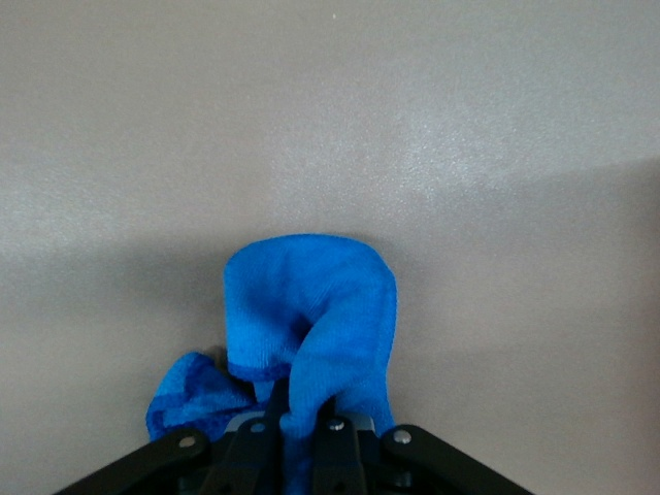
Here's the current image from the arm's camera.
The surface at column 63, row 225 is 0 centimeters above the table.
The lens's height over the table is 16 centimeters.
